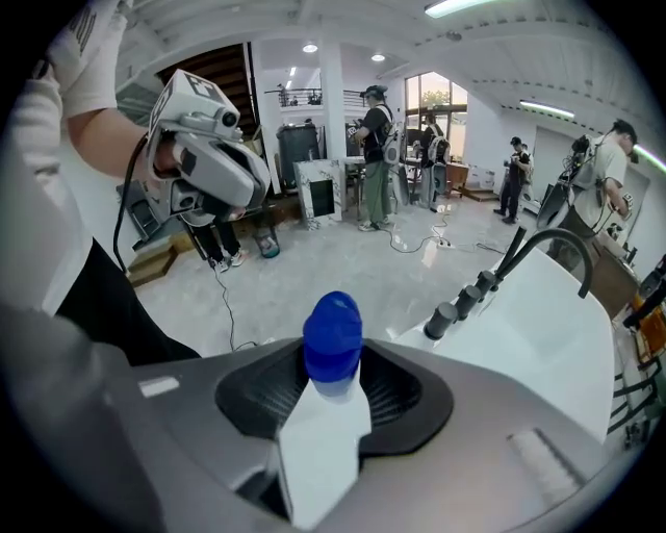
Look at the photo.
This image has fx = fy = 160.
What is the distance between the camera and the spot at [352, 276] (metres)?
Maybe 1.28 metres.

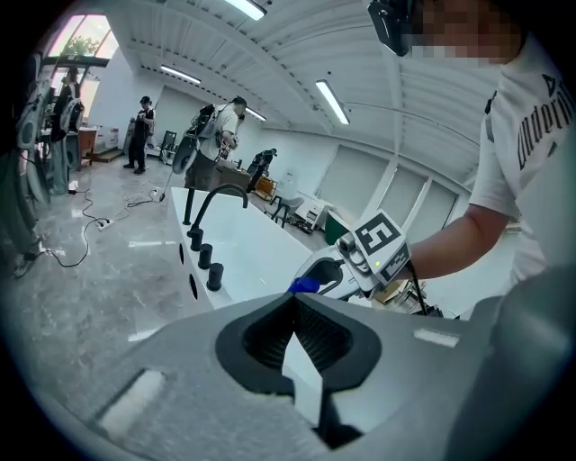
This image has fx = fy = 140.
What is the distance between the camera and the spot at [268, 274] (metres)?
Maybe 1.12 metres.

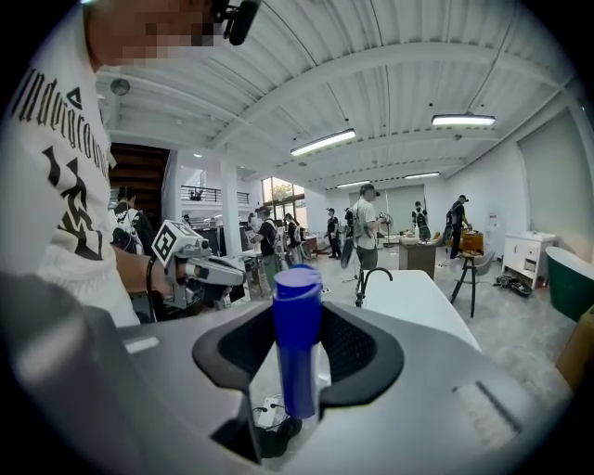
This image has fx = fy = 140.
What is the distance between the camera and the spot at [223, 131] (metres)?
Maybe 1.82 metres.

